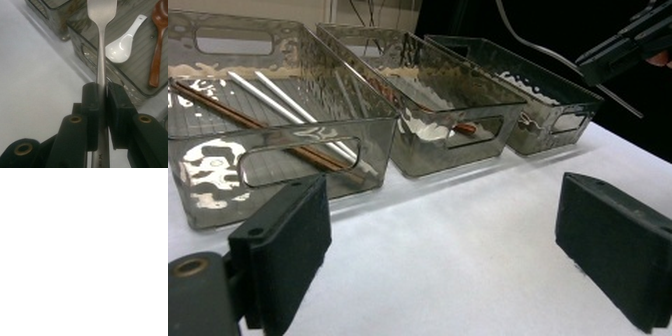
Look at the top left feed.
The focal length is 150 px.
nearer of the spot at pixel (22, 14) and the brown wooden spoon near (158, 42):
brown wooden spoon near (158, 42)
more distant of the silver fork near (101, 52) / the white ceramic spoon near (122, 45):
white ceramic spoon
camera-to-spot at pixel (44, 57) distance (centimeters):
28.3
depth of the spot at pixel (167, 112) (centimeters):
22.6
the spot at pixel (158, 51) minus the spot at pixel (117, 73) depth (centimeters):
7.6
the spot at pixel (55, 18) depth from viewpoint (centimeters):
23.8
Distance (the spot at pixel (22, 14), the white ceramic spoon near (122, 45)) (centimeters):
22.7
